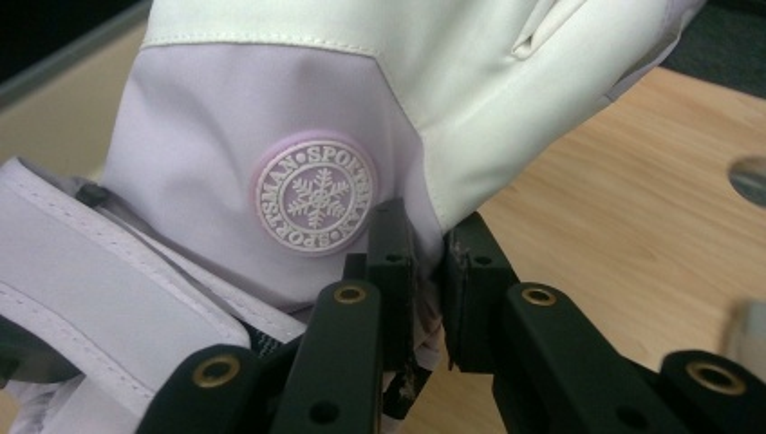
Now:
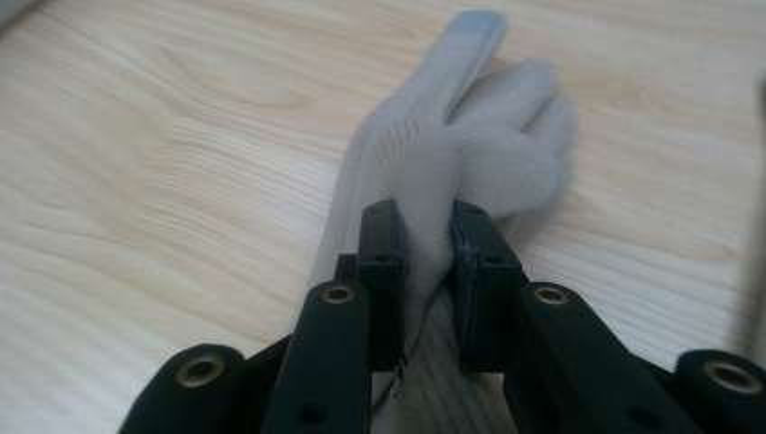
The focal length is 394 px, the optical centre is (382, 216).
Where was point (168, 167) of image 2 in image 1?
hidden
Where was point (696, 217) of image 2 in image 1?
out of view
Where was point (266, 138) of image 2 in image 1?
hidden
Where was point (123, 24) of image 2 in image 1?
hidden
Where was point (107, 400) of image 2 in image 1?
out of view
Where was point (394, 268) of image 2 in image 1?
on the gripper
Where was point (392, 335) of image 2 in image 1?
on the gripper
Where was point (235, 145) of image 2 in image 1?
hidden
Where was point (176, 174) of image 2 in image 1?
hidden
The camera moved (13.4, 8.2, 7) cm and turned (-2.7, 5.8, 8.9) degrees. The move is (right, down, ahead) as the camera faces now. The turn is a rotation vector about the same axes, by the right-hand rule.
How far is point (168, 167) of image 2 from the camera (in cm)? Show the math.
Same point in image 1: hidden, so can't triangulate
Estimated depth ≈ 17.3 cm
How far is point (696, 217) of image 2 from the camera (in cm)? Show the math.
Same point in image 1: out of view, so can't triangulate
Estimated depth ≈ 14.1 cm
